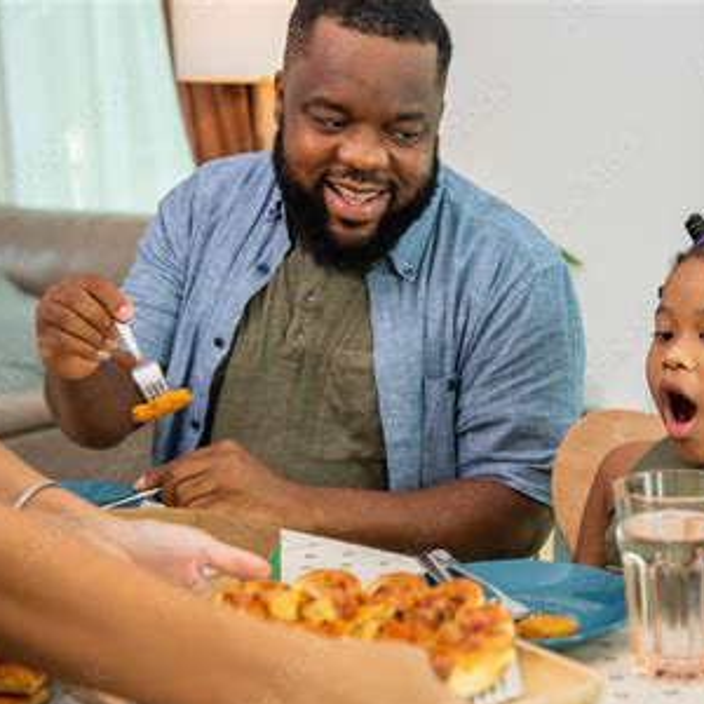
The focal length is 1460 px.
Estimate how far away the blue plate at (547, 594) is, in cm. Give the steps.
Opposite edges: (466, 566), (623, 580)
Physical size ≈ 14.3 cm
Apparent size = √((623 - 466)² + (580 - 566)²) = 158 px
Distance = focal length × physical size / apparent size = 1460 × 14.3 / 158 = 132.1 cm
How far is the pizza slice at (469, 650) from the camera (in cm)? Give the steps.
Opposite edges: (480, 604), (480, 697)
Physical size ≈ 6.3 cm
Apparent size = 697 - 604 = 93 px
Distance = focal length × physical size / apparent size = 1460 × 6.3 / 93 = 98.9 cm
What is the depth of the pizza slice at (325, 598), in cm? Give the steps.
Opposite edges: (295, 589), (364, 589)
Physical size ≈ 5.0 cm
Apparent size = 364 - 295 = 69 px
Distance = focal length × physical size / apparent size = 1460 × 5.0 / 69 = 105.8 cm
